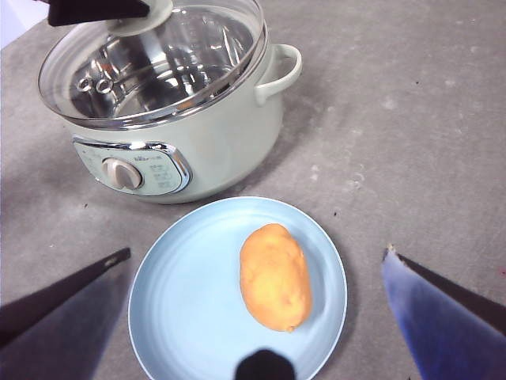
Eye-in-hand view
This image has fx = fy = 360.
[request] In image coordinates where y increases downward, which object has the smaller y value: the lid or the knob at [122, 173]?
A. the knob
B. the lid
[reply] B
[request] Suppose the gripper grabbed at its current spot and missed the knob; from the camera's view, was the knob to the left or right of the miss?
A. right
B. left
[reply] B
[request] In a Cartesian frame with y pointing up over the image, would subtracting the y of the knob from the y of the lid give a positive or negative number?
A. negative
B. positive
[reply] B
